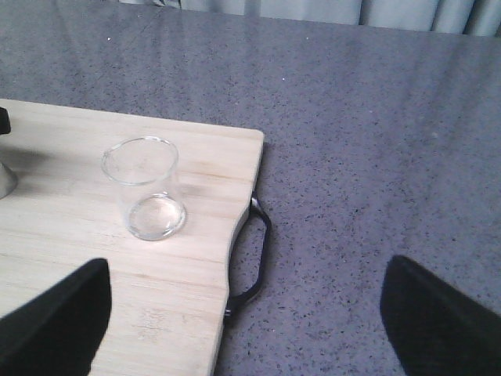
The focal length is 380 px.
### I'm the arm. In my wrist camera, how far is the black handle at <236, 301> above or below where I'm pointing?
Down by 9.3 centimetres.

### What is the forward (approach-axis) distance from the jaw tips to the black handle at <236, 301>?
11.0 centimetres.

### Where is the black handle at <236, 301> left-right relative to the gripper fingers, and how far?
Left by 1.0 centimetres.

